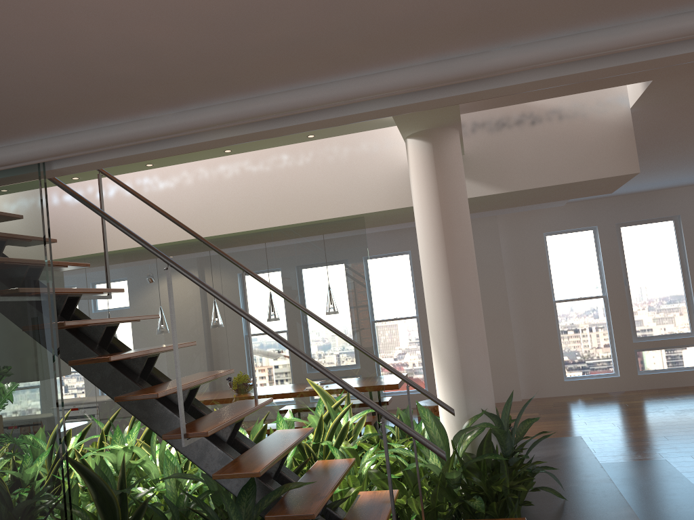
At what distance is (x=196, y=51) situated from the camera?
5.39 feet

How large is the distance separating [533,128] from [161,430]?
3079 mm

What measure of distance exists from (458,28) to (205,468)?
2040 millimetres

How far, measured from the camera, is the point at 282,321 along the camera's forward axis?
4.63 metres

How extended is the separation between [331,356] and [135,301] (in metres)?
1.70

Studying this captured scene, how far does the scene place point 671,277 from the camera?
27.4 feet

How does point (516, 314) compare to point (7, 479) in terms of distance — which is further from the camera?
point (516, 314)

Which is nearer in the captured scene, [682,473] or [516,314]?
[682,473]

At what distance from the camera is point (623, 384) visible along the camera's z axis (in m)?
8.33

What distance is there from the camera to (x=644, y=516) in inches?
142

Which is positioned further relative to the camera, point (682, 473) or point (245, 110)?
point (682, 473)

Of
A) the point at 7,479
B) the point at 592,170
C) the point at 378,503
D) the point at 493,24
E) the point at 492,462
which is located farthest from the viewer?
the point at 592,170

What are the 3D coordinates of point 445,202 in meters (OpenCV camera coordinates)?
(0.57, -0.33, 3.45)

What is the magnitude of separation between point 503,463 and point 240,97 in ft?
7.27

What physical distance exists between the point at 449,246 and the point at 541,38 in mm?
1715

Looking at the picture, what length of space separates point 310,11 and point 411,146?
2.12 metres

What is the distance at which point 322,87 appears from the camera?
196 centimetres

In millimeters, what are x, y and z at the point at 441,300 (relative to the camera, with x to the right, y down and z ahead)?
(540, 230, 3434)

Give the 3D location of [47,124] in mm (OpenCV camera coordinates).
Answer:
(-1033, -466, 2071)

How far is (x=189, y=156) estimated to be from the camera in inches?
156

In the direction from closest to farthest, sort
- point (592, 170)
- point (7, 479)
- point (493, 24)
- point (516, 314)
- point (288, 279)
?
point (493, 24) → point (7, 479) → point (592, 170) → point (288, 279) → point (516, 314)

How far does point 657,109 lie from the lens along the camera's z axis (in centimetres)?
414

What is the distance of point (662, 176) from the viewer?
7.13m
